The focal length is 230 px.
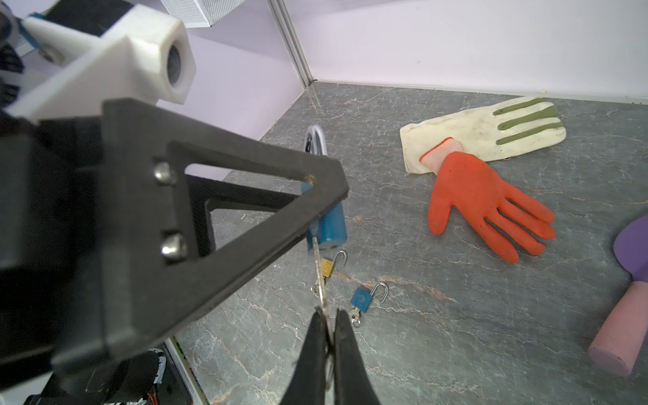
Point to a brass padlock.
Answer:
[326,267]

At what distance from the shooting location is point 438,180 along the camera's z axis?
1.260 ft

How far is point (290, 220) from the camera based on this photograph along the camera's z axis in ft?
0.267

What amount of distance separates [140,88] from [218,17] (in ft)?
1.447

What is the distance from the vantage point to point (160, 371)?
0.361 metres

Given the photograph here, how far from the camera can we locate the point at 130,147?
6.4 centimetres

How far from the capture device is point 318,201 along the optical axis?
88 mm

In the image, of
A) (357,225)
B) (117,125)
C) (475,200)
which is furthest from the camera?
(357,225)

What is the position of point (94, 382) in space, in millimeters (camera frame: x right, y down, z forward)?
(-284, 214, 277)

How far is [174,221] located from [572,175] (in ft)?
1.586

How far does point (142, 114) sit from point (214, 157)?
0.073ft

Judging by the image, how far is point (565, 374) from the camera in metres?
0.230

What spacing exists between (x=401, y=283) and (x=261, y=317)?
0.761 feet

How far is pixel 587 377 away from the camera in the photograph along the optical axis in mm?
224

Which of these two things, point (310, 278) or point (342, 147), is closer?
point (310, 278)

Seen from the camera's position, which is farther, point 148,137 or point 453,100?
point 453,100

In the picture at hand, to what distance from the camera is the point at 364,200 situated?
17.04 inches

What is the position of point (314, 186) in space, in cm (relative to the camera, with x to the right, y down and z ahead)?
(-0.5, -0.3, 9.0)
